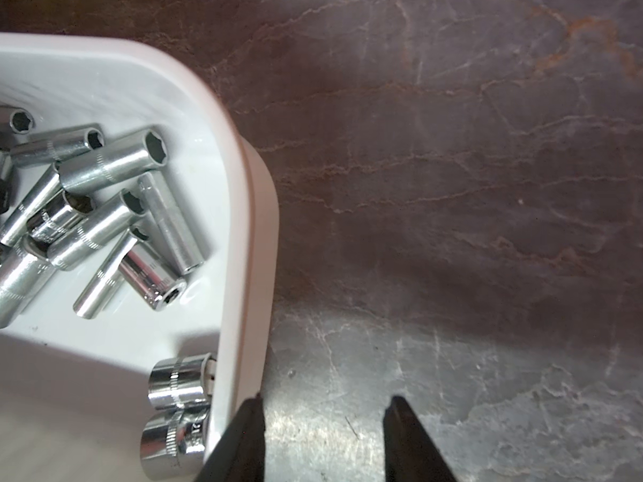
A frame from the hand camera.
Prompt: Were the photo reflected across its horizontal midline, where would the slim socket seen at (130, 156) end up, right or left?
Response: left

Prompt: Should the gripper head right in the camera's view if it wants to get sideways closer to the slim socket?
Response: no

